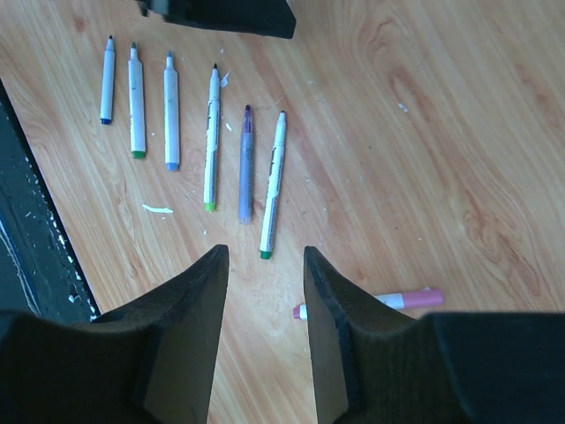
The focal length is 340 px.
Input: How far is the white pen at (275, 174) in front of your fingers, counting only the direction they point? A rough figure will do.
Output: The white pen at (275, 174) is 0.14 m ahead.
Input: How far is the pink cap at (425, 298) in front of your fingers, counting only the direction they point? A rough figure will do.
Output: The pink cap at (425, 298) is 0.04 m ahead.
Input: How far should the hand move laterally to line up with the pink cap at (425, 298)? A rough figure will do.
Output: Just about 0.12 m right.
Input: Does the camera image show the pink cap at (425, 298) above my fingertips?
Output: No.
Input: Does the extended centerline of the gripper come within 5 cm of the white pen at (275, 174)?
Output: no
